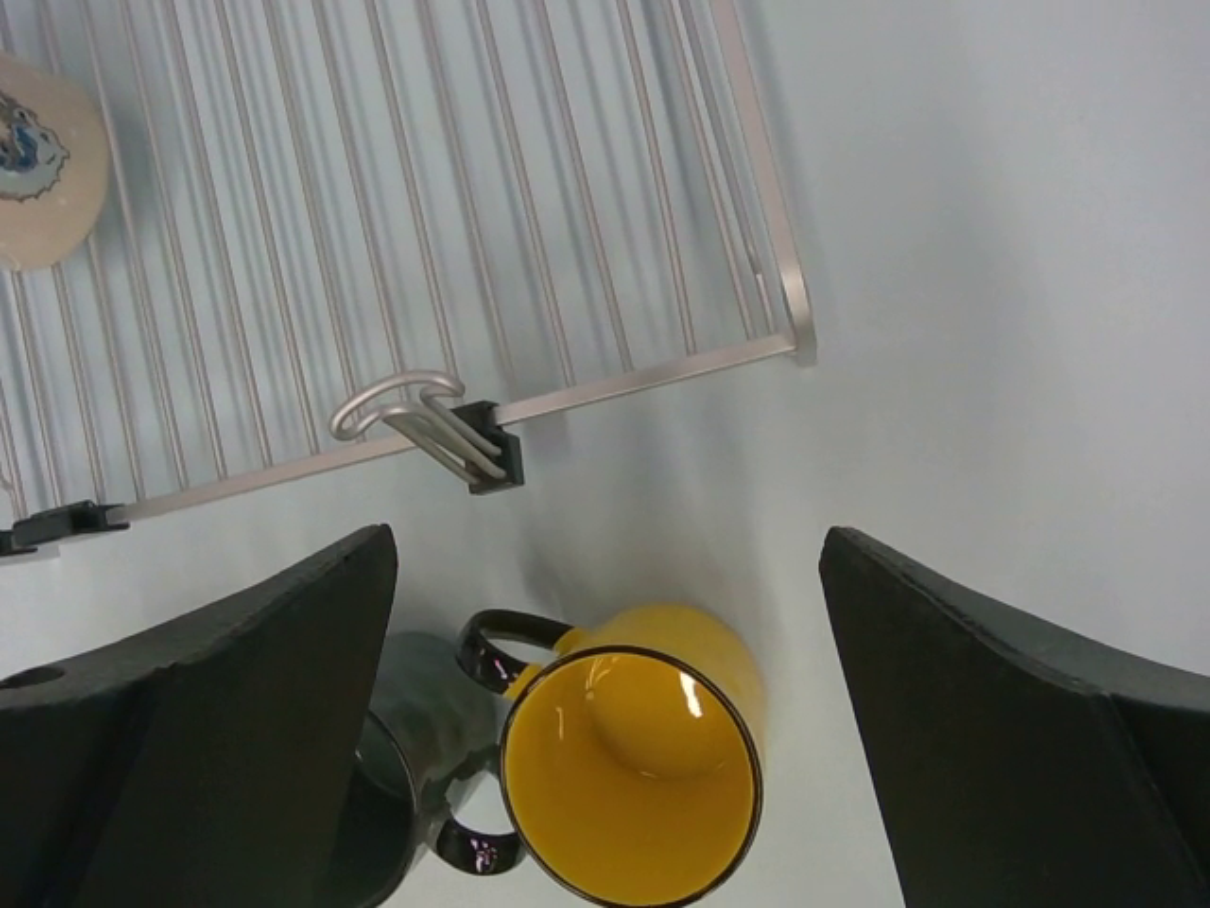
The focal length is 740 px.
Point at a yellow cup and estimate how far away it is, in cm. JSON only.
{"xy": [632, 785], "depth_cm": 30.1}
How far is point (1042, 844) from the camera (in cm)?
7.4
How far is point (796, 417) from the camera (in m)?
0.30
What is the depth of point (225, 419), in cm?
37.5
